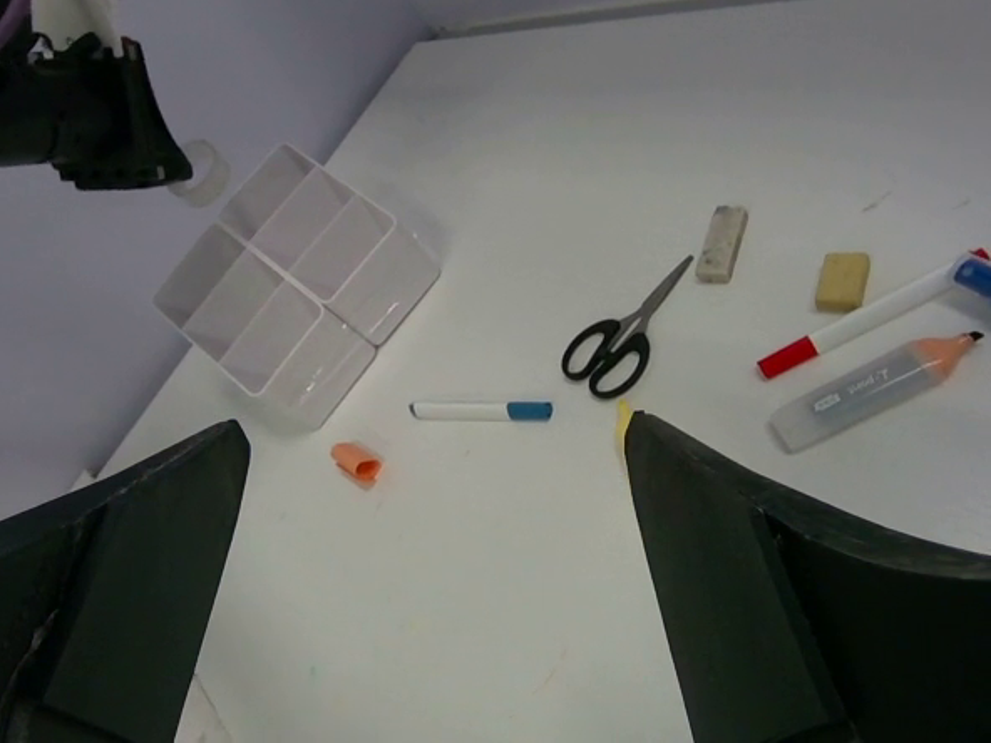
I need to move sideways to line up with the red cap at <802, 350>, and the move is 7.6 inches to the right.
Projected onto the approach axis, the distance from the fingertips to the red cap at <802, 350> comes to 5.7 inches.
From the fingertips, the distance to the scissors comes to 12.1 inches.
